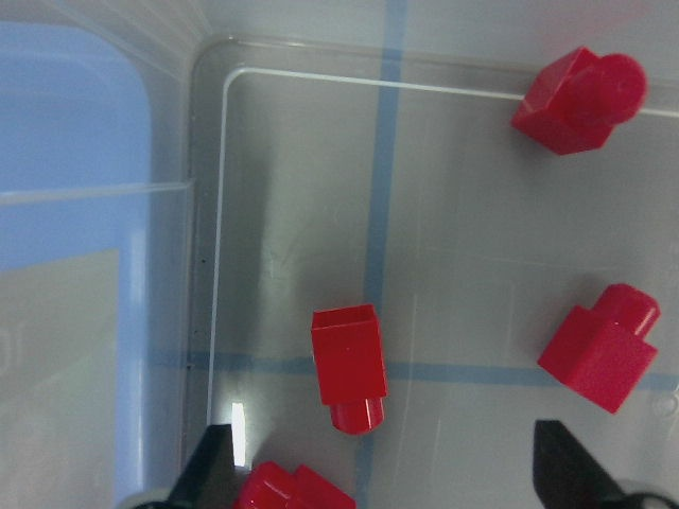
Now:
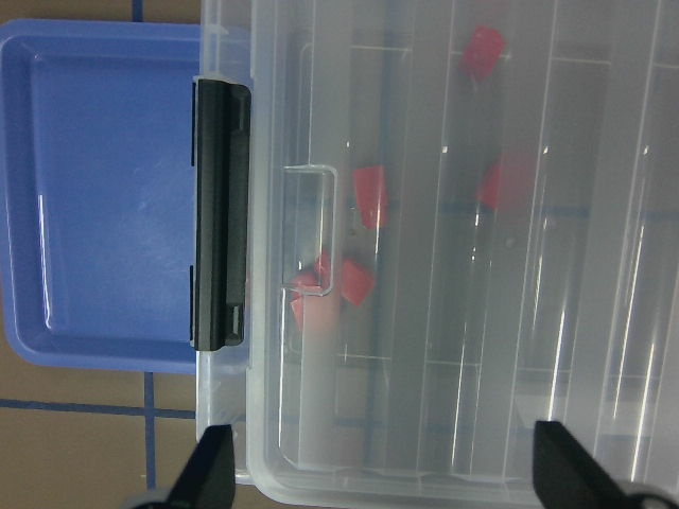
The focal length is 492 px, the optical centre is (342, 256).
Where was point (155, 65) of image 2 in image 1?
out of view
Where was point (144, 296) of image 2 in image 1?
out of view
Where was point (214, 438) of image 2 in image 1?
on the gripper
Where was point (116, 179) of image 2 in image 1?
out of view
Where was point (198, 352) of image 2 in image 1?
out of view
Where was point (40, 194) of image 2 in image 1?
out of view
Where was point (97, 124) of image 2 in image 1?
out of view
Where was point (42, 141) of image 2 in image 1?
out of view
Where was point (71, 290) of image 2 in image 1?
out of view
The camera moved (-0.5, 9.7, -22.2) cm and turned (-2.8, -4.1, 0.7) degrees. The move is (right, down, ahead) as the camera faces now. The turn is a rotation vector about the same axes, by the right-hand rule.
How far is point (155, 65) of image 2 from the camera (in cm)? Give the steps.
Same point in image 1: out of view, so can't triangulate
Estimated depth ~ 46.1 cm
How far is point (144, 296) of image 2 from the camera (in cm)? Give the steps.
Same point in image 1: out of view, so can't triangulate
Estimated depth ~ 50.3 cm
